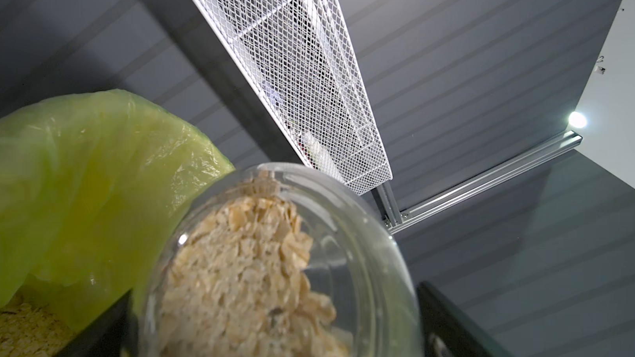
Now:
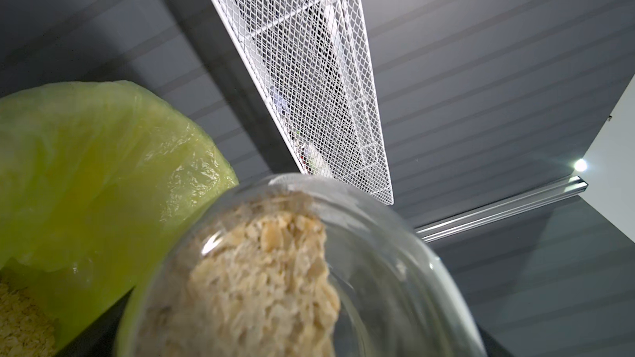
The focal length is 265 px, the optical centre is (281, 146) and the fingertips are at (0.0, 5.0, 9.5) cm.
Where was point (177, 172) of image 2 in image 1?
[178, 173]
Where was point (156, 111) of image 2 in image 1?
[151, 115]
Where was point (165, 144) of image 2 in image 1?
[163, 147]
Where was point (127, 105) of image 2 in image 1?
[122, 111]
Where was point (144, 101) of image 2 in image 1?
[137, 107]
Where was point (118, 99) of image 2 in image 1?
[112, 107]
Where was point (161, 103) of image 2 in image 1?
[155, 108]
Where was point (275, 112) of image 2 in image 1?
[269, 105]
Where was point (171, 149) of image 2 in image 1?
[170, 151]
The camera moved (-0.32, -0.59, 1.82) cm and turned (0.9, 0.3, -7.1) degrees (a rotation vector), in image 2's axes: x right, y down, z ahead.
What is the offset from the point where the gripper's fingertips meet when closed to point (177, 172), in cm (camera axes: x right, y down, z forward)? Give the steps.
In image 1: (178, 173)
Lens distortion: small
Corrected for the turn = (178, 173) rotated by (-0.9, -0.3, 7.1) degrees = (173, 164)
Shift in y = 164 - 172 = -8 px, too small to triangulate
Estimated depth ~ 24.0 cm
Right of the camera = (x - centre x) * depth / focal length = (177 - 281) * 24.0 / 265 = -9.4 cm
Down from the camera = (y - centre y) * depth / focal length = (172 - 146) * 24.0 / 265 = 2.4 cm
Offset = (right, down, depth) - fingertips = (-9.4, 2.4, 24.0) - (0.0, 5.0, 9.5) = (-9.4, -2.6, 14.5) cm
If I closed now, would that point be between the fingertips? no
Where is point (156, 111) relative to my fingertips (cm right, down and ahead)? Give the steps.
In image 1: (151, 115)
Lens distortion: small
Corrected for the turn = (151, 115) rotated by (-0.9, -0.3, 7.1) degrees = (154, 103)
Shift in y = 103 - 111 = -8 px, too small to triangulate
Estimated depth ~ 19.7 cm
Right of the camera ~ -9.3 cm
Down from the camera ~ -2.4 cm
Offset = (right, down, depth) - fingertips = (-9.3, -2.4, 19.7) - (0.0, 5.0, 9.5) = (-9.3, -7.4, 10.2) cm
If I closed now, would that point be between the fingertips? no
